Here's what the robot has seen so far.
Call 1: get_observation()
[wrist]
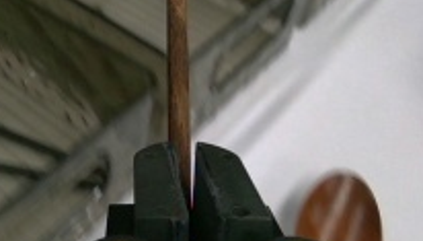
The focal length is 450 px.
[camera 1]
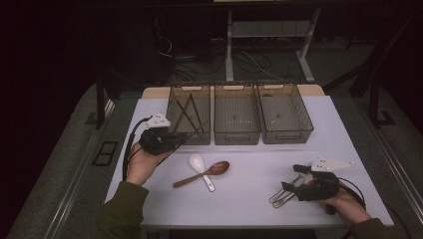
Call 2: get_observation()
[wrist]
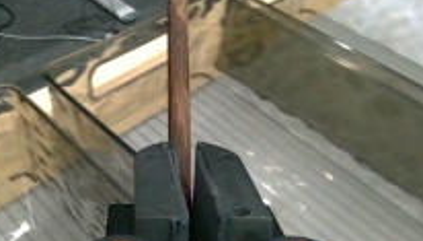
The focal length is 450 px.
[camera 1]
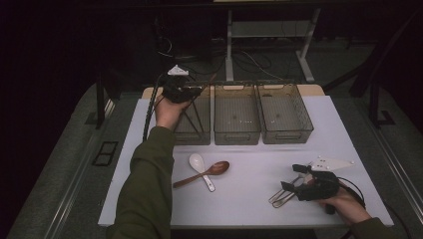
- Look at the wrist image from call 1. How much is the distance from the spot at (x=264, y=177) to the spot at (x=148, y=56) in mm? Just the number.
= 104
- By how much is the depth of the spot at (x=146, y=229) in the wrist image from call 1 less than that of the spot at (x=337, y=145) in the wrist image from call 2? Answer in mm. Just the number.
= 262
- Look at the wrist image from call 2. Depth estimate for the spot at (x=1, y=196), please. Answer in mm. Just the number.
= 261
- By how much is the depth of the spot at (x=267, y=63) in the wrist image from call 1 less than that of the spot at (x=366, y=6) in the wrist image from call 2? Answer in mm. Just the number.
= 127
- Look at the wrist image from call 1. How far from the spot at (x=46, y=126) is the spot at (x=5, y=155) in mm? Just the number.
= 30
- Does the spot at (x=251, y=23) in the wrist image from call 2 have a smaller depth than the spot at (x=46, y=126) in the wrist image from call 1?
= No
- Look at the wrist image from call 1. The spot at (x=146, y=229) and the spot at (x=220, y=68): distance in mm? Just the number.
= 182
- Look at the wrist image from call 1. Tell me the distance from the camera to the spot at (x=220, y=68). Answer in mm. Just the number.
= 250
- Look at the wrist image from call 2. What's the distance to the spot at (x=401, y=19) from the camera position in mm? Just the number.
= 437
